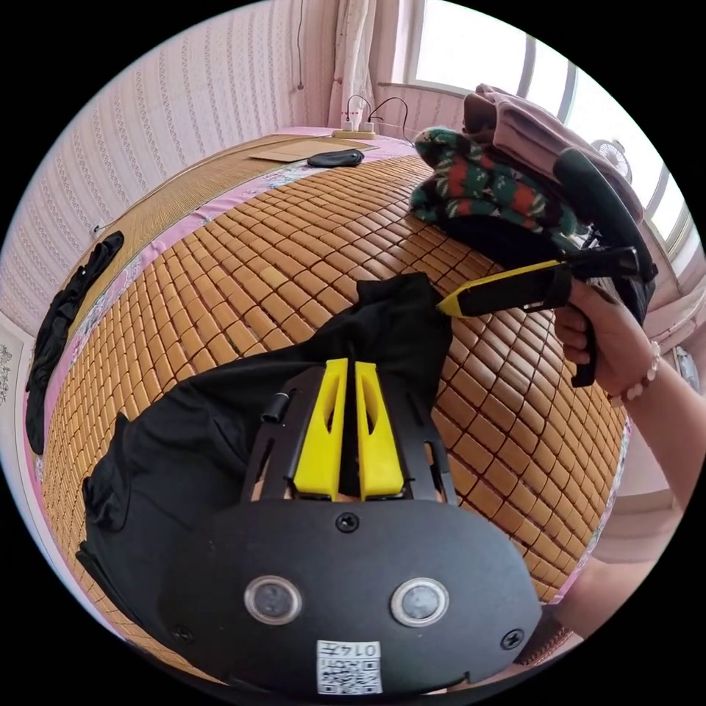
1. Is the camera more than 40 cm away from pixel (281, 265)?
no
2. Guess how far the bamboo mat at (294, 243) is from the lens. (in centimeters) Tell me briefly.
Estimated at 34.9 cm.
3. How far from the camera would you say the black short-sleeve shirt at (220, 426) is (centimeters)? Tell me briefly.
Maybe 20.8 cm.
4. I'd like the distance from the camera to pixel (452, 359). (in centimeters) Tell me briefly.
26.4 cm, roughly.
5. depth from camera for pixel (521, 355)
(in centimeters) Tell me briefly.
Depth: 27.0 cm.
